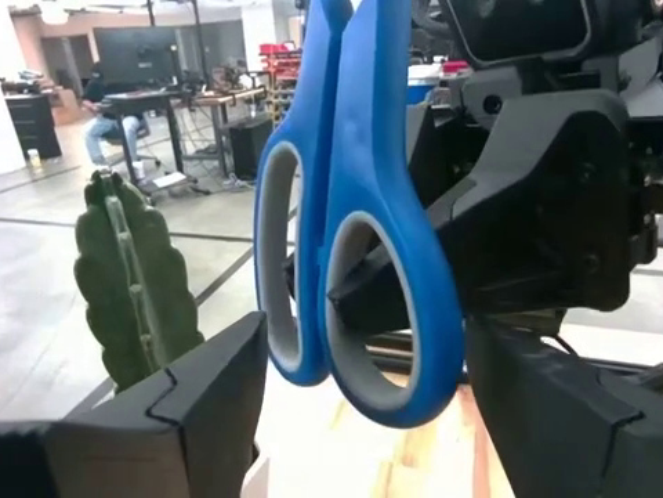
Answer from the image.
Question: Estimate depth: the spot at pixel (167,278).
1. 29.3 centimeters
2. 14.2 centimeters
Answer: 1

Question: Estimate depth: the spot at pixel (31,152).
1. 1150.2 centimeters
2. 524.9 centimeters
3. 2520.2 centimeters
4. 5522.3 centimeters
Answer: 2

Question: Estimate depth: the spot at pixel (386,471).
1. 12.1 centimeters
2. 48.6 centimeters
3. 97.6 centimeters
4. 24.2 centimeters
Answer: 2

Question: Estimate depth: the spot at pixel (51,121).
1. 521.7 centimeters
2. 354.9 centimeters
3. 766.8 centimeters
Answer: 1

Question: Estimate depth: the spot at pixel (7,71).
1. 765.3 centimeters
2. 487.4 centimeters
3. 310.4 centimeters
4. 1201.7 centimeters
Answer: 2

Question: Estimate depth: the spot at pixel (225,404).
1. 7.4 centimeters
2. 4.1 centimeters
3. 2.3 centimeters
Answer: 1

